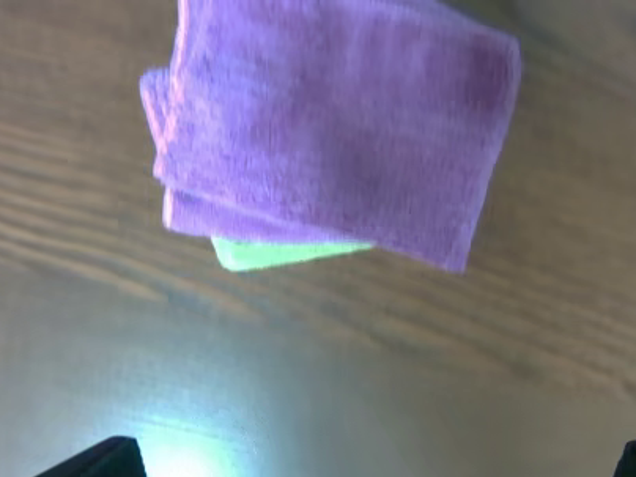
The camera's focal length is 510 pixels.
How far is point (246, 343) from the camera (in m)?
0.31
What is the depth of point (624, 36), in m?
0.34
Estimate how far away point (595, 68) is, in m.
0.34
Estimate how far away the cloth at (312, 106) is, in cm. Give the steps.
Real size ~ 16.9 cm
Edge pixels: (170, 74), (500, 149)
Apparent size = sqrt((500 - 170)**2 + (149 - 74)**2) = 338 px
Depth = focal length * real size / apparent size = 510 * 16.9 / 338 = 25.5 cm
